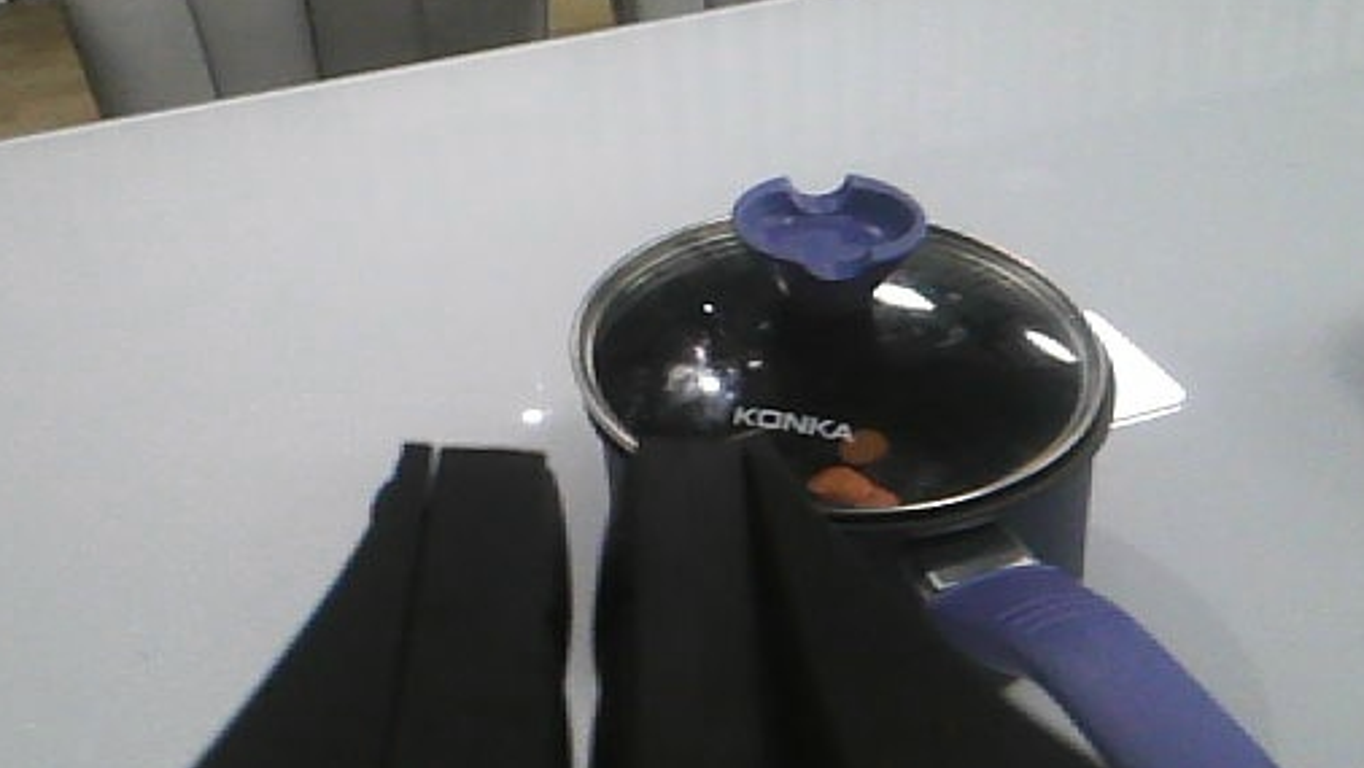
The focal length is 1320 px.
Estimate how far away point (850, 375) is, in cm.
40.3
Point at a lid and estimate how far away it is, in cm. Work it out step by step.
Pixel: (936, 378)
Edges: (608, 276), (1104, 412)
Apparent size = sqrt((1104 - 608)**2 + (412 - 276)**2) = 514 px
Real size ~ 17.4 cm
Distance from the camera = focal length * real size / apparent size = 1320 * 17.4 / 514 = 44.7 cm
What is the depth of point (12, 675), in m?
0.472
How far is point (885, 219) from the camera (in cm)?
41.9
